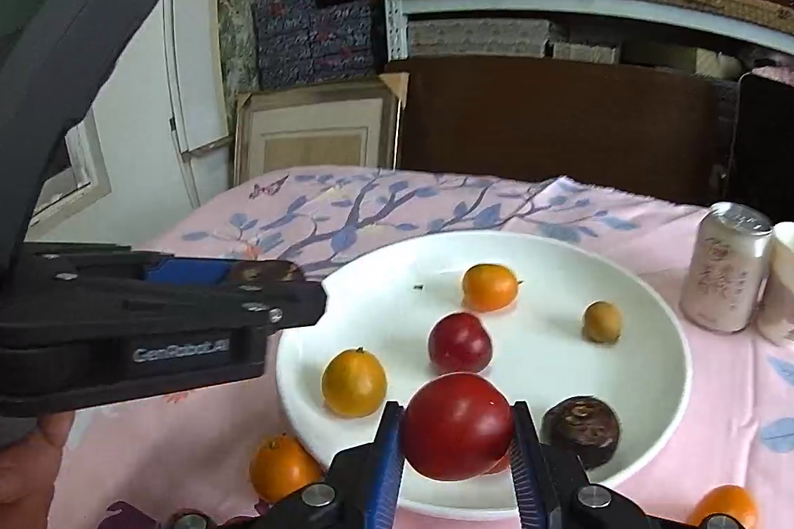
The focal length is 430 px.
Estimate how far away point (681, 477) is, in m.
0.205
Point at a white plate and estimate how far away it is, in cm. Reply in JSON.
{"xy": [543, 364], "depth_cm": 28.0}
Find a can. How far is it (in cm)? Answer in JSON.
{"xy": [722, 288], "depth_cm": 28.3}
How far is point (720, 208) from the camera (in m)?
0.290
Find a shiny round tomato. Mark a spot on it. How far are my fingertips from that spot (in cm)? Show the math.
Where the fingertips would meet: at (461, 424), depth ≈ 12.9 cm
Shiny round tomato: at (456, 427), depth ≈ 10.7 cm
Forward = object depth - fingertip depth = 10.7 - 12.9 = -2.2 cm
Right of the fingertips ≈ -0.1 cm
Down from the fingertips ≈ -0.6 cm
Straight-line distance = √(forward² + right² + down²) = √((-2.2)² + (-0.1)² + (-0.6)²) = 2.3 cm
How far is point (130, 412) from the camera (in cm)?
24.4
